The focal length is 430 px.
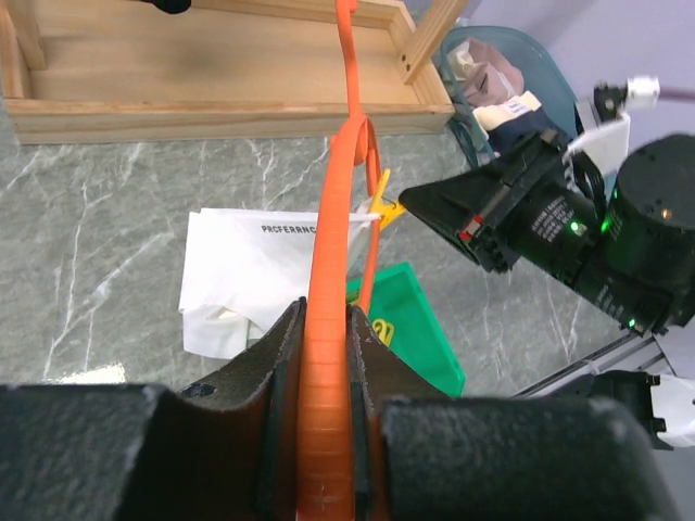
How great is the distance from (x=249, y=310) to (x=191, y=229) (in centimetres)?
11.3

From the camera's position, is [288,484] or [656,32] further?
[656,32]

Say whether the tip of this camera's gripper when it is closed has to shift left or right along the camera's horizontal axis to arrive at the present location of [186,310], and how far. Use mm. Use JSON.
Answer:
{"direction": "left", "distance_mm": 161}

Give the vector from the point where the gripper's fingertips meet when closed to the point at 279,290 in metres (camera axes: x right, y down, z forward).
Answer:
(-0.071, 0.014, 0.341)

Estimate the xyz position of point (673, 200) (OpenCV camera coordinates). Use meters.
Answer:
(0.150, -0.029, 0.193)

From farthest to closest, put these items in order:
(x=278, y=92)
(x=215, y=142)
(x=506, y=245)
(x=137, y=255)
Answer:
(x=278, y=92) > (x=215, y=142) > (x=137, y=255) > (x=506, y=245)

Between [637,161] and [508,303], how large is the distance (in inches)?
17.26

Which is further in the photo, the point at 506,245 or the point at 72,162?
the point at 72,162

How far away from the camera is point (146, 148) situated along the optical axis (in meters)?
0.49

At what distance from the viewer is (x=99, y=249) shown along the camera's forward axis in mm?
433

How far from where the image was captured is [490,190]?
0.30 meters

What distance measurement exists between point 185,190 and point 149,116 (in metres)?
0.09

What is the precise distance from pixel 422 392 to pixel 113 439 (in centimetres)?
5.5

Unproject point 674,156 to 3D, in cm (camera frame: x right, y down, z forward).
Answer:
(15.7, -5.1, 20.1)

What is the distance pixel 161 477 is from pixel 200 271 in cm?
44.6

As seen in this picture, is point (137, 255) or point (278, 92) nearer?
point (137, 255)

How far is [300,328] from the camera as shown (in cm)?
12.1

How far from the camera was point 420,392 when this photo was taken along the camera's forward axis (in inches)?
3.02

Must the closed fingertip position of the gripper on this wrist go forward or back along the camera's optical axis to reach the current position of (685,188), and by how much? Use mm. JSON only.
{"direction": "forward", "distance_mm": 43}

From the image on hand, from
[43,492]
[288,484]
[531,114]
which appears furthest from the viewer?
[531,114]

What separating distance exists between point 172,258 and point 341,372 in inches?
15.54

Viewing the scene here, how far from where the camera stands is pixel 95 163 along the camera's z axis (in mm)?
464

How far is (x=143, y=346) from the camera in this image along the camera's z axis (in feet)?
1.36

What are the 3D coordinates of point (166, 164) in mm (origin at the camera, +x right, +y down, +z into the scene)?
(-210, -116, 496)

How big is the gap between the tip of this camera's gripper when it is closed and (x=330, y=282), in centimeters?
2.4

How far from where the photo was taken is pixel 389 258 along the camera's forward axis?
57.0cm

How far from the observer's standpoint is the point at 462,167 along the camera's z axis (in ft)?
2.29
